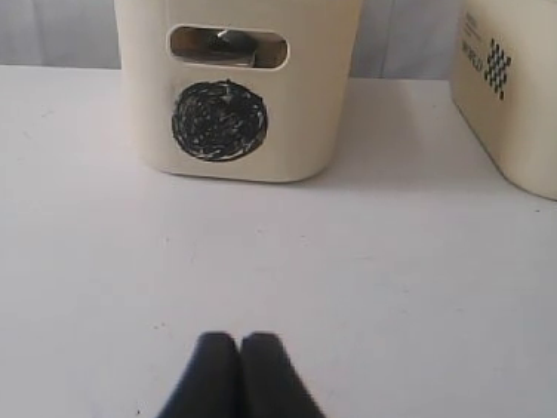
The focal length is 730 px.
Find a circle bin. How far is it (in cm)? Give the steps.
Pixel: (219, 119)
Endpoints: (119, 39), (351, 54)
Size in the image = √((351 − 119)² + (54 − 39)²) = 232 px
True size ≈ 18.2 cm
Distance from the camera = focal length × true size ÷ size in the image = 730 × 18.2 ÷ 232 = 57.3 cm
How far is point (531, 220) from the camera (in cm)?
55.1
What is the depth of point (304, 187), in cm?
58.7
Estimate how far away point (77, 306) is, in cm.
44.5
